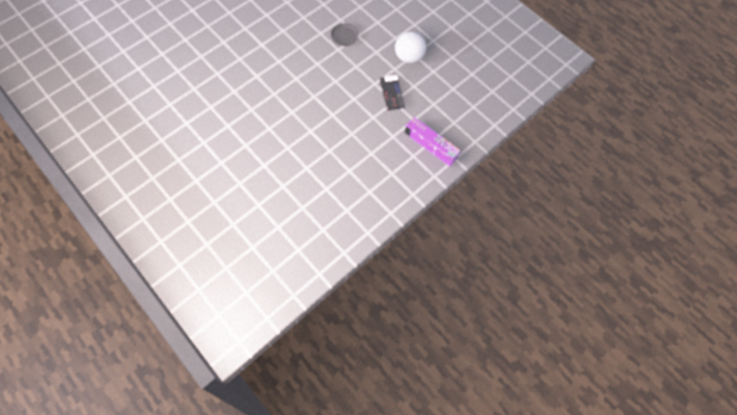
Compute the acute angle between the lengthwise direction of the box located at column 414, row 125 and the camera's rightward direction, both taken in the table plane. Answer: Approximately 40°.
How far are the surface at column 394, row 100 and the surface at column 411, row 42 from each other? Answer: Approximately 11.1cm.
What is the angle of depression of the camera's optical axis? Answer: Approximately 67°.
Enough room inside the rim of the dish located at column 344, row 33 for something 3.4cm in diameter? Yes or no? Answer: Yes.
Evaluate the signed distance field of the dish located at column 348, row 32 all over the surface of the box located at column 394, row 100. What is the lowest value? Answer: Approximately 9.4cm.
